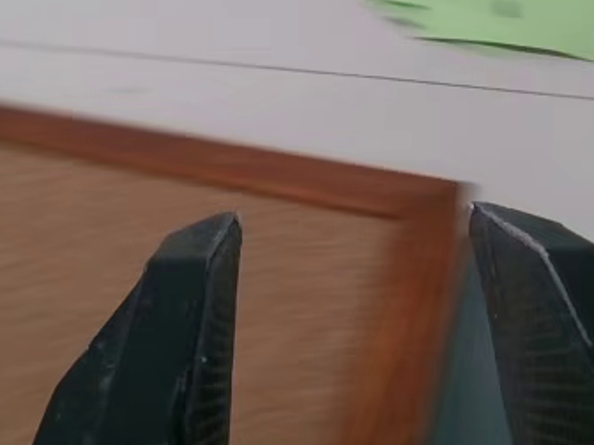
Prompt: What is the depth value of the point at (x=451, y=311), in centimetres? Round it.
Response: About 18cm.

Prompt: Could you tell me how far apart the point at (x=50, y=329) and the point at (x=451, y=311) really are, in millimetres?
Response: About 106mm.

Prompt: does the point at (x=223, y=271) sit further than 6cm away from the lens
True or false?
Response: True.

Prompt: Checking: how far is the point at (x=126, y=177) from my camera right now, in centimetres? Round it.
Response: About 23cm.

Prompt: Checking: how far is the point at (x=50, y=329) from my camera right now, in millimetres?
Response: About 189mm.

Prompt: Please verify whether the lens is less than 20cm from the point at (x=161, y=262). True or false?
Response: True.

